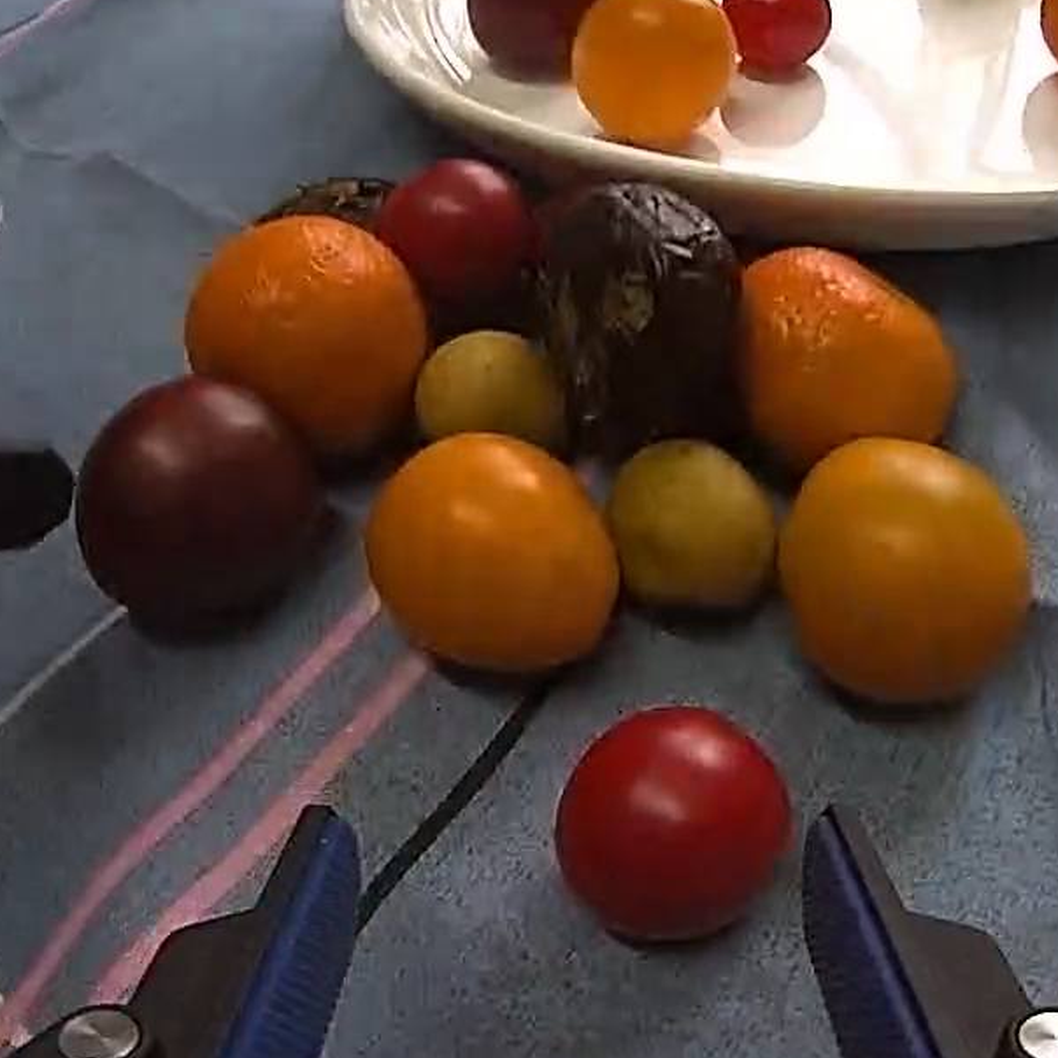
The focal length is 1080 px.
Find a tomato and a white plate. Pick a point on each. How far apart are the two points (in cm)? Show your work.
Tomato: at (669, 807), depth ≈ 12.9 cm
White plate: at (932, 127), depth ≈ 24.5 cm
Gap in the image plane ≈ 15.8 cm
Depth gap = 24.5 - 12.9 = 11.6 cm
Total distance = sqrt(gap in the image plane^2 + depth gap^2) = sqrt(15.8^2 + 11.6^2) = 19.6 cm
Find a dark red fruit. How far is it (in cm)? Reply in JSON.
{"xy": [202, 499], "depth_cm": 15.9}
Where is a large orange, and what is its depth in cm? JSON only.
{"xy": [309, 316], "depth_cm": 17.3}
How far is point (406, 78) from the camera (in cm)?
21.7
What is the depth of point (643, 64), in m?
0.219
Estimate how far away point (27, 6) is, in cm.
36.3
